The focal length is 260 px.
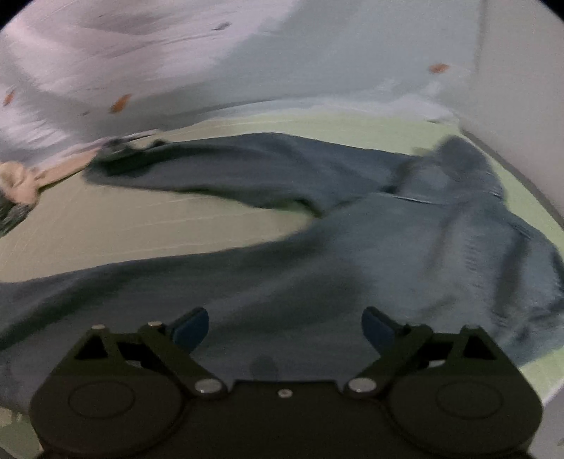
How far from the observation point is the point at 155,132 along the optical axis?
0.528 meters

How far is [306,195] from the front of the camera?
351 millimetres

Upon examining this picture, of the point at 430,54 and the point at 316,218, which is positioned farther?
the point at 430,54

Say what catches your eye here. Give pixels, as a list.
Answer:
- pink cloth [42,173]

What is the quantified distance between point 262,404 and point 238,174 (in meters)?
0.383

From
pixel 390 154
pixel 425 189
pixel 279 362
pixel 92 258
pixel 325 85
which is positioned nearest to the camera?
pixel 279 362

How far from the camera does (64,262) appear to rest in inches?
10.67

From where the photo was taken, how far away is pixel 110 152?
1.170ft

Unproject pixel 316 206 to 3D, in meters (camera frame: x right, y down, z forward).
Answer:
(0.035, -0.050, 0.336)

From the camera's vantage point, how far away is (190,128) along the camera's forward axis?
543 millimetres

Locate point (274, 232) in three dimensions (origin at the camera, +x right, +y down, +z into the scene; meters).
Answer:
(-0.017, -0.015, 0.312)

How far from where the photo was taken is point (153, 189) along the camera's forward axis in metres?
0.378

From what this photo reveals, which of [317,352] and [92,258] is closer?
[317,352]

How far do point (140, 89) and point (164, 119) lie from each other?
10.0cm

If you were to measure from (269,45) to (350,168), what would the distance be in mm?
336

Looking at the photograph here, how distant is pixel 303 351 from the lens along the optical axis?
0.205 meters

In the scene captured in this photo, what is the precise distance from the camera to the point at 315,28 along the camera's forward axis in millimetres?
427

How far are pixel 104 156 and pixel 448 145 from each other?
1.978 feet
